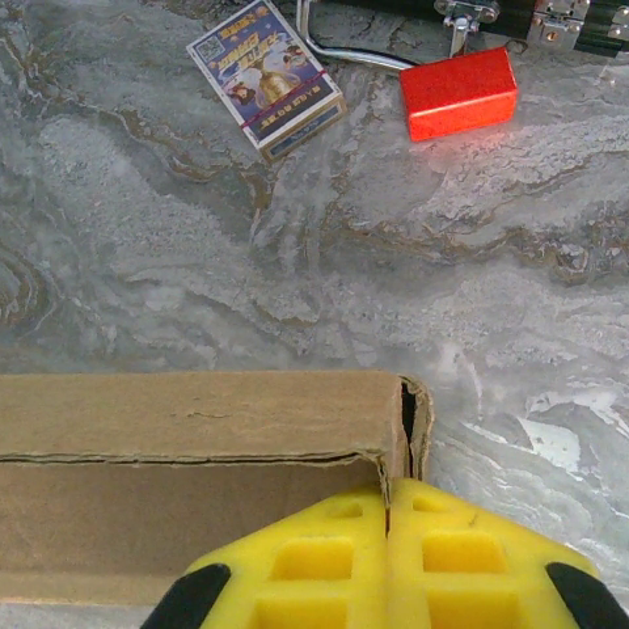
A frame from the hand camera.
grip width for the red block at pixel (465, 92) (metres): 0.039
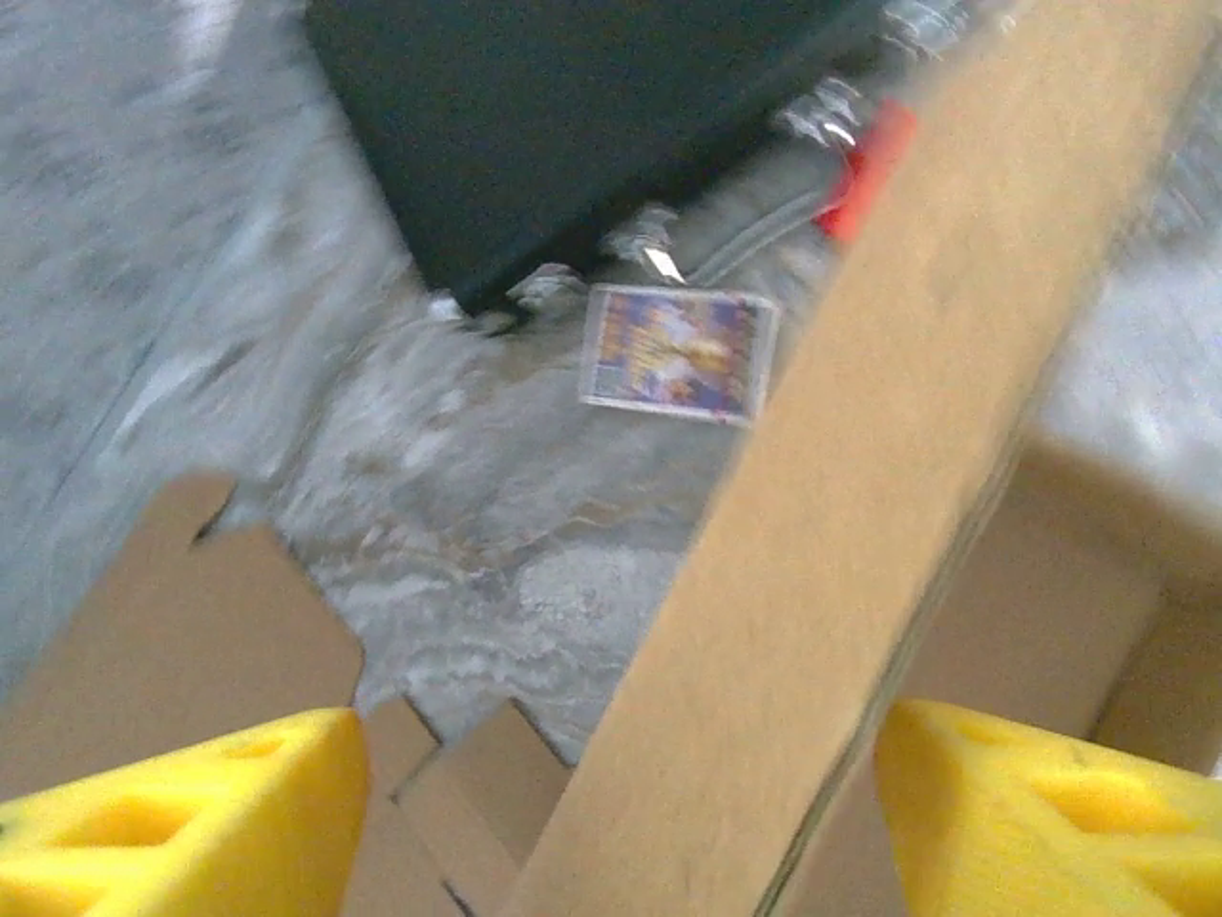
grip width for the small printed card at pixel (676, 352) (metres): 0.060
